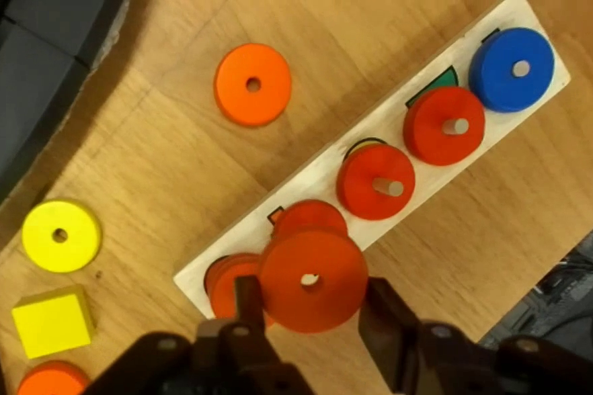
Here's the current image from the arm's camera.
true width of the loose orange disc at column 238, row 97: 3.6 cm
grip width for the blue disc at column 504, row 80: 3.8 cm
